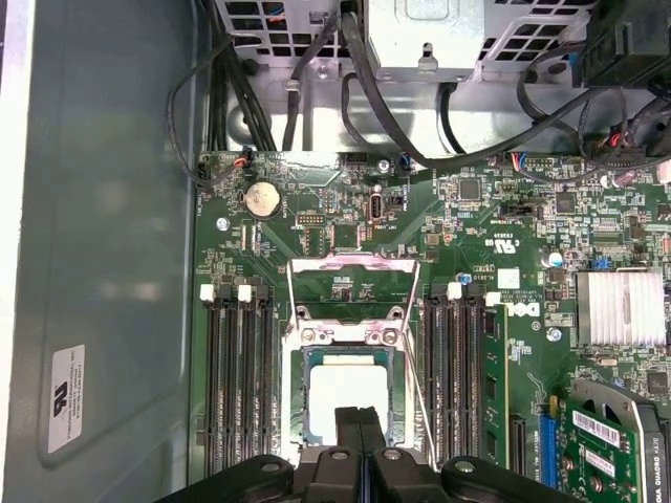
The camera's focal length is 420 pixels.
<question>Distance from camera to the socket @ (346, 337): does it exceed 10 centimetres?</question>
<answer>Yes.</answer>
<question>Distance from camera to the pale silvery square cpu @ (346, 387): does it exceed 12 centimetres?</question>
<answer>Yes.</answer>
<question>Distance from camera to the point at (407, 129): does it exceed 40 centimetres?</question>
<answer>No.</answer>
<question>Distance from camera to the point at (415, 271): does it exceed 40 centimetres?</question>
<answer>No.</answer>
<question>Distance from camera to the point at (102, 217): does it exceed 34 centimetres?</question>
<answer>No.</answer>
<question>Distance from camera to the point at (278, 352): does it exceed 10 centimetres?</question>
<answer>Yes.</answer>
